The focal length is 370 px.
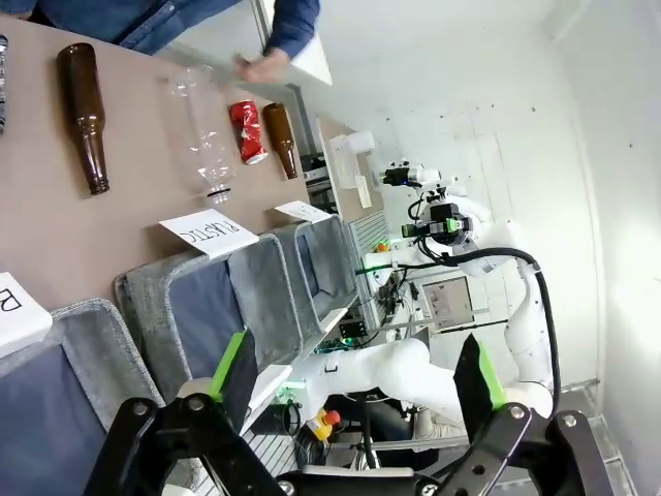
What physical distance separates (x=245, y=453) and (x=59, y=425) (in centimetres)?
33.2

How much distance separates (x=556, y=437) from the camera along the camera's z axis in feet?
0.262

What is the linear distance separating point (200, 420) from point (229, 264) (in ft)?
1.825

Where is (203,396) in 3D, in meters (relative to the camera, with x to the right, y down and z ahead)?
(-0.035, 0.042, 0.103)

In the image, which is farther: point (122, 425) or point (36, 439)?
point (36, 439)

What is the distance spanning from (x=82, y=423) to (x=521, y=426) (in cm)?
39.3

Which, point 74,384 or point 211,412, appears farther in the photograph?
point 74,384

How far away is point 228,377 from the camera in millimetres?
116

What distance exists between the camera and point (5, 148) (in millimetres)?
275

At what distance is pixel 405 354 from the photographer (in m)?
0.816

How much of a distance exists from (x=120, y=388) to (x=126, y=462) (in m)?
0.301

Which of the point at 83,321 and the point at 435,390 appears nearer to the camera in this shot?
the point at 83,321

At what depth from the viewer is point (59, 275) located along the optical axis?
33.4cm

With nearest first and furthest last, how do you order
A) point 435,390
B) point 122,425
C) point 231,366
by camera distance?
point 122,425, point 231,366, point 435,390

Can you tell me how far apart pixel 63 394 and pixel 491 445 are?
0.378 m

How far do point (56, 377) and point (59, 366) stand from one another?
0.040 feet

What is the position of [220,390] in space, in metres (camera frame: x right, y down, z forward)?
(-0.031, 0.041, 0.108)

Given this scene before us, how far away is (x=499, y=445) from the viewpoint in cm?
7.7

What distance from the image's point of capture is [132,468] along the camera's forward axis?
0.072 m

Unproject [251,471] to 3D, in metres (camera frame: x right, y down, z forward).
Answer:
(-0.016, 0.049, 0.074)

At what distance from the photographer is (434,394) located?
776 mm

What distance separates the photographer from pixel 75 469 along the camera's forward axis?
0.907 ft

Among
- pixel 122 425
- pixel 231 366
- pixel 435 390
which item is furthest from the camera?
pixel 435 390
